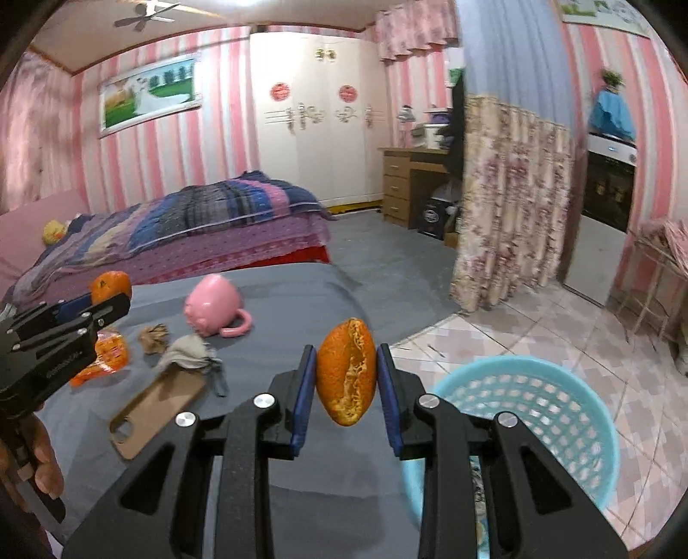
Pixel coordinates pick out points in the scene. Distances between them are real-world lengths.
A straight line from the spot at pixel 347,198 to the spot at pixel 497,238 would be 2191 mm long.
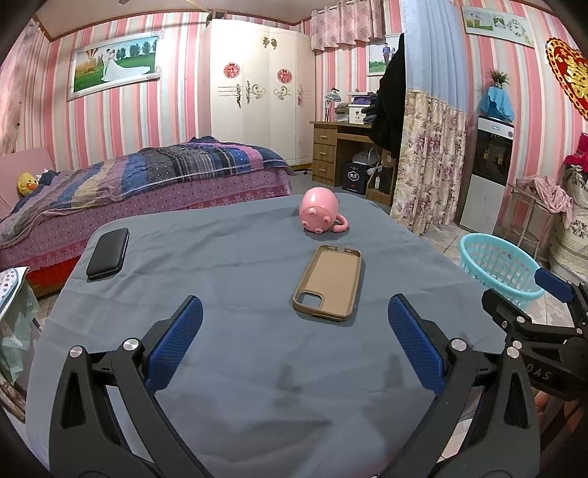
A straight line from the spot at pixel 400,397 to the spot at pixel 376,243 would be 292 mm long.
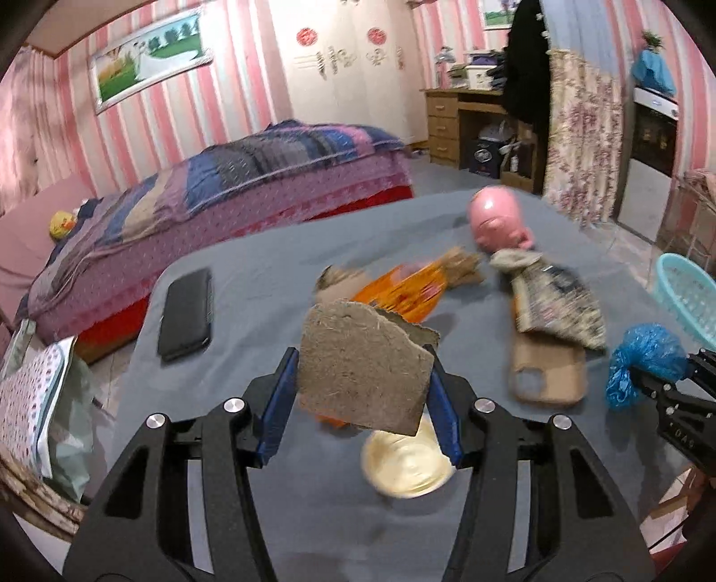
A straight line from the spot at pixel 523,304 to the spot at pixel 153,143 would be 3169 mm long.
